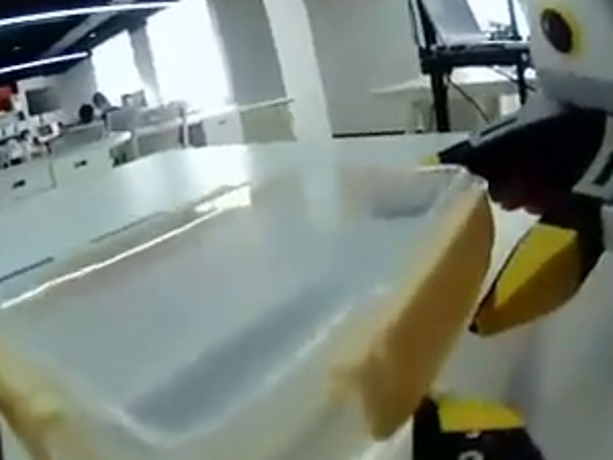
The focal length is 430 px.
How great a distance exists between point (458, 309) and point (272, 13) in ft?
14.900

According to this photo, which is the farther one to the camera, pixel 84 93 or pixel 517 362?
pixel 84 93

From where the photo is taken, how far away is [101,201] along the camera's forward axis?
0.686 m

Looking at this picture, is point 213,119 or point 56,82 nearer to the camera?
point 213,119

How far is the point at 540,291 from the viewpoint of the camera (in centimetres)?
14.4

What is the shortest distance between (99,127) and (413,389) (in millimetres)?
3906

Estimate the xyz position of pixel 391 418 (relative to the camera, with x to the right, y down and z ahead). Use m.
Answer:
(0.021, 0.042, 0.091)

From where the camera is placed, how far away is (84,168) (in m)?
2.304

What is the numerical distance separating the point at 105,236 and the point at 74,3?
5596mm

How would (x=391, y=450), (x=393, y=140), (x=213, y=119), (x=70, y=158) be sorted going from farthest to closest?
(x=213, y=119)
(x=70, y=158)
(x=393, y=140)
(x=391, y=450)

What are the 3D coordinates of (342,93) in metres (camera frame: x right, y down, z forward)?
(0.481, -1.643, 5.077)

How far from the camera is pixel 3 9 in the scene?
3.647 meters

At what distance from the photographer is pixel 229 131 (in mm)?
3272

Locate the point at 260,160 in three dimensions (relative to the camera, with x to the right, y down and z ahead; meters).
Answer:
(-0.083, -0.126, 0.776)

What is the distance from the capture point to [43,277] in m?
0.367

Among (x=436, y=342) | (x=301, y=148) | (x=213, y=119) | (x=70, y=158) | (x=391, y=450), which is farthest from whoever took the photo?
(x=213, y=119)

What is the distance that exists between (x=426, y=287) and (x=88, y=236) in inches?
19.30

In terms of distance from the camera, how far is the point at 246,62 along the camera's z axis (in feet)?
14.283

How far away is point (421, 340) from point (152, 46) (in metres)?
6.191

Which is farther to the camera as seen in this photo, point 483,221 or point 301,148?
point 301,148

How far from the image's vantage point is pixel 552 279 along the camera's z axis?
0.470 feet

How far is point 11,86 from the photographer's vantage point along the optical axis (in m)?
4.666

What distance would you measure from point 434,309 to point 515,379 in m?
0.099
